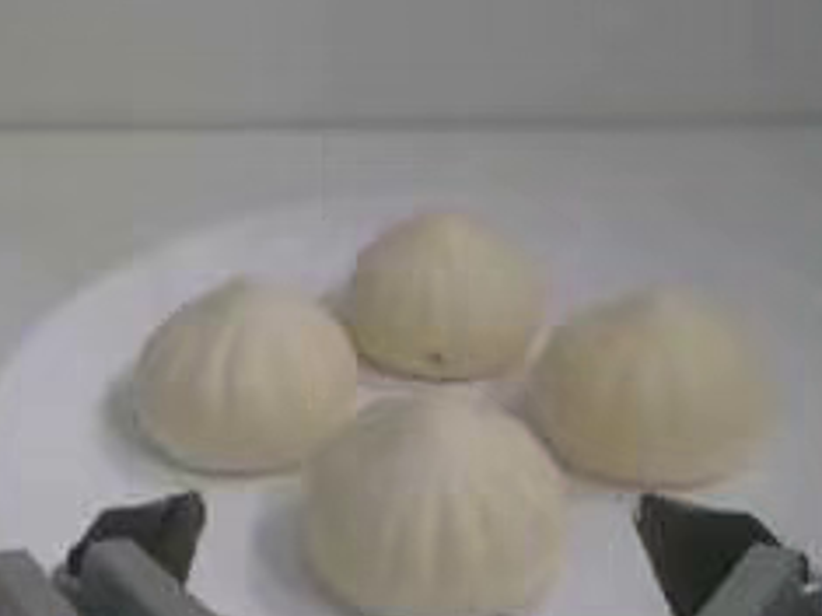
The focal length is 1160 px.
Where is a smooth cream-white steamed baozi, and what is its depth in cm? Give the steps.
Pixel: (243, 376)
Endpoints: (172, 454), (320, 305)
Span in pixels = sqrt((320 - 172)**2 + (454 - 305)**2) = 210 px
Real span ~ 7.0 cm
Depth = focal length * real span / span in pixels = 1160 * 7.0 / 210 = 38.7 cm
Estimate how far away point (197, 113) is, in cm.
69.6
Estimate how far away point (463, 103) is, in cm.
69.5
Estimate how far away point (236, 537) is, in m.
0.365
